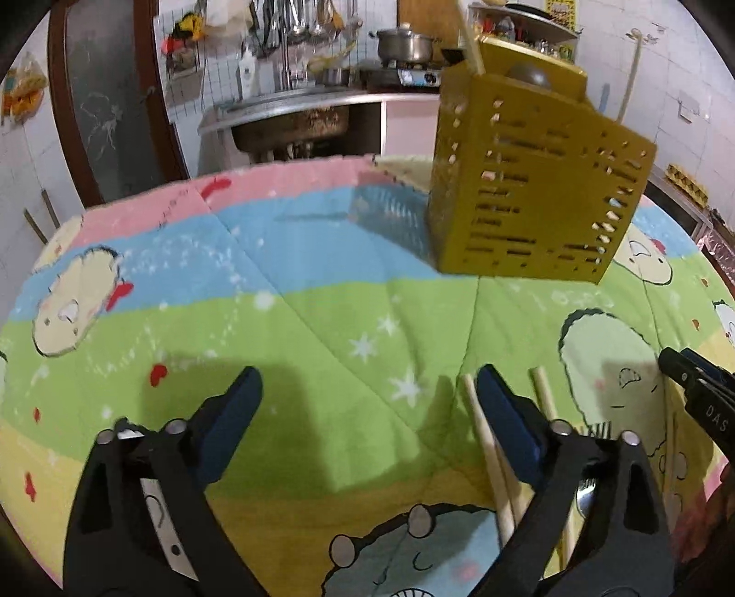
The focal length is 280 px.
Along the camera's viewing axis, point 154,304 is 0.163m out.
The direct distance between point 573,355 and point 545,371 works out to 0.026m.
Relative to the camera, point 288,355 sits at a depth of 0.143m.
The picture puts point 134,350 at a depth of 0.137m.
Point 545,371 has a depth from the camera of 0.131m.
